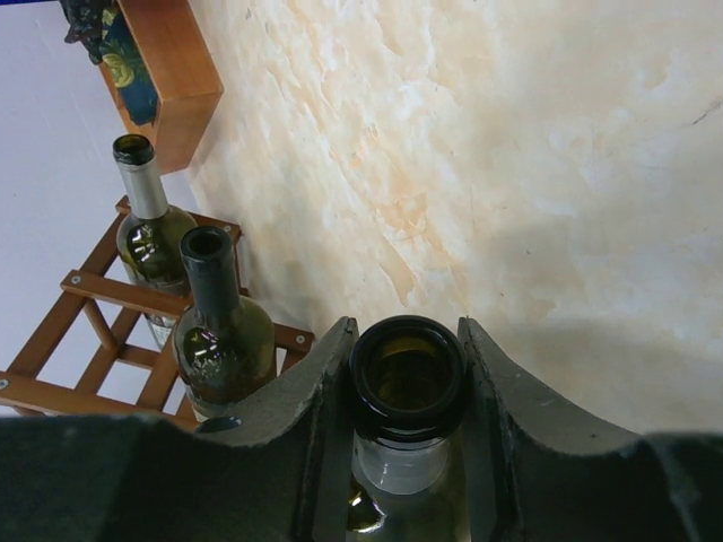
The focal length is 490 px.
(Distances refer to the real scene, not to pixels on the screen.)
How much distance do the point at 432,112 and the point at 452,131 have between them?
13mm

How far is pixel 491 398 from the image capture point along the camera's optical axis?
91mm

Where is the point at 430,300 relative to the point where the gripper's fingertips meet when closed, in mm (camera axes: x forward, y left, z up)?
(109, -23, 3)

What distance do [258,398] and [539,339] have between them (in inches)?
5.51

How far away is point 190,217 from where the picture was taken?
19.08 inches

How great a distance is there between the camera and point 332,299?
381mm

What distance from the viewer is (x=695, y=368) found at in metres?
0.140

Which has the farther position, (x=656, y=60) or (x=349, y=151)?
(x=349, y=151)

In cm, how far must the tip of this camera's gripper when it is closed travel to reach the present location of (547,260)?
6.6

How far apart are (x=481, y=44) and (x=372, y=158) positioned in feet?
0.320

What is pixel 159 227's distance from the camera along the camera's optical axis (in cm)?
45.6

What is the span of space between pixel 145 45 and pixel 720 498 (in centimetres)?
43.9

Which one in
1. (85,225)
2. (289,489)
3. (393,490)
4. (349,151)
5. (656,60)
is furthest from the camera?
(85,225)

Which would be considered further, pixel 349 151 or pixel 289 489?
pixel 349 151

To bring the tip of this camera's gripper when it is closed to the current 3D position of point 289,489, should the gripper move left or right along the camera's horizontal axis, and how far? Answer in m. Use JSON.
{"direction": "left", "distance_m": 0.024}

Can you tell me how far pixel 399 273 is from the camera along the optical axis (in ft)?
0.904

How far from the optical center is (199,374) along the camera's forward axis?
1.208ft

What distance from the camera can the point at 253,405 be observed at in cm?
8.5

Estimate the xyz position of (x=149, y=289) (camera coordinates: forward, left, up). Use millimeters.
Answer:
(468, 193, -17)

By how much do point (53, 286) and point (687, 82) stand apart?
656 mm

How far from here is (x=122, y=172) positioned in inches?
16.28

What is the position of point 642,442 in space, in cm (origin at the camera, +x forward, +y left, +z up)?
(3.9, -2.4, -1.4)

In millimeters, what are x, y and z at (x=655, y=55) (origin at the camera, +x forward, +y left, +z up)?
(118, -76, 56)

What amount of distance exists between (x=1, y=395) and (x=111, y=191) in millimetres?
308

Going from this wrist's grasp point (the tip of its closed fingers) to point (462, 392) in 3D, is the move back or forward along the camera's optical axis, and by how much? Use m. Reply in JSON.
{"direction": "back", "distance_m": 0.035}

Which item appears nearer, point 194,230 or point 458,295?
point 458,295

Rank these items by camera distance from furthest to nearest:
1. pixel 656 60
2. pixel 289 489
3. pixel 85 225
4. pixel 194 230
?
pixel 85 225 → pixel 194 230 → pixel 656 60 → pixel 289 489
